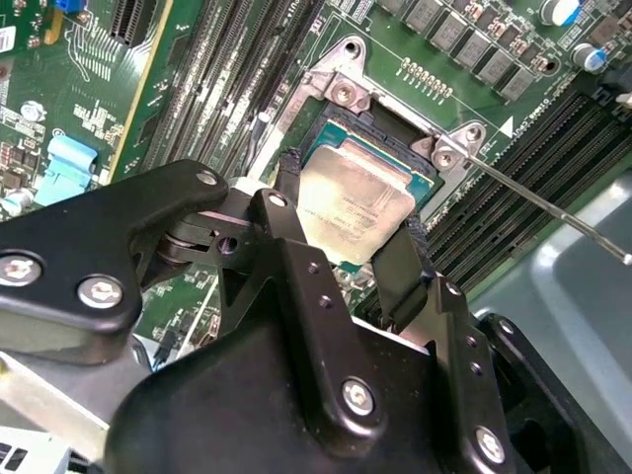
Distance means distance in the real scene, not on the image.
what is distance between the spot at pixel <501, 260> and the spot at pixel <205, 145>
Approximately 0.139 m
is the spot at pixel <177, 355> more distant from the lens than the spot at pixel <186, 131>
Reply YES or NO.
YES
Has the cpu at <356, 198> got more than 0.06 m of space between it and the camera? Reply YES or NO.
YES
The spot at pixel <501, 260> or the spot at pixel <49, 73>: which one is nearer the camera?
The spot at pixel <49, 73>
